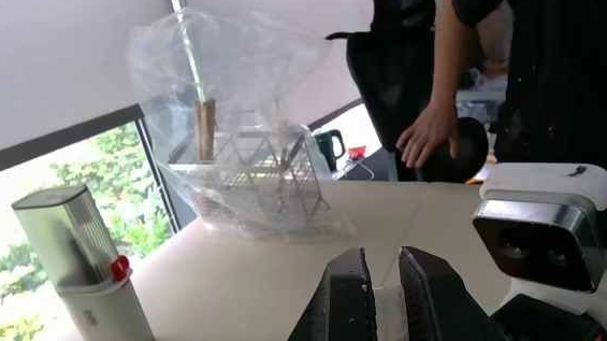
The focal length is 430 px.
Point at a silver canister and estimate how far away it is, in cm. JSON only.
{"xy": [85, 274], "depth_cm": 42.2}
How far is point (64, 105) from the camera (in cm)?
75.5
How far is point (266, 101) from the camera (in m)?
0.564
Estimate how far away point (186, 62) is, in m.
0.546
